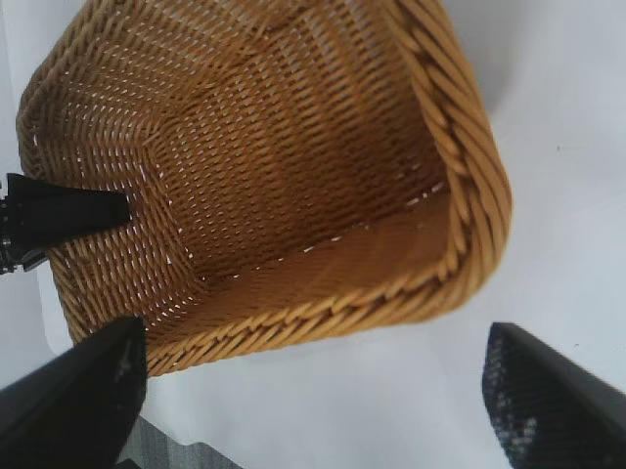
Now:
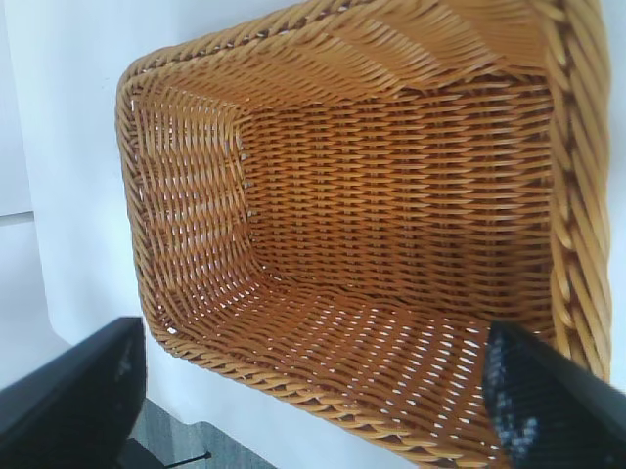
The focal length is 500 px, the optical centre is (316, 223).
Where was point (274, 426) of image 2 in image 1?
[273, 447]
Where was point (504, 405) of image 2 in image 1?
on the gripper
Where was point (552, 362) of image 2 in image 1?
on the gripper
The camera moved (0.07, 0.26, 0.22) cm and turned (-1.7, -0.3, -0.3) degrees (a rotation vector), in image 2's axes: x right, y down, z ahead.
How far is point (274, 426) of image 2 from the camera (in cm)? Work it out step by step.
Same point in image 1: (273, 447)
Lens distortion: small
Corrected for the turn = (273, 447) rotated by (1.7, 0.3, 0.3) degrees = (275, 429)
Shift in y = 429 - 426 = 3 px, too small to triangulate
Depth by eye ≈ 40.7 cm
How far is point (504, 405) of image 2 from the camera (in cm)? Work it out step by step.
Same point in image 1: it moves with the camera, so can't triangulate
Depth by eye ≈ 11.1 cm
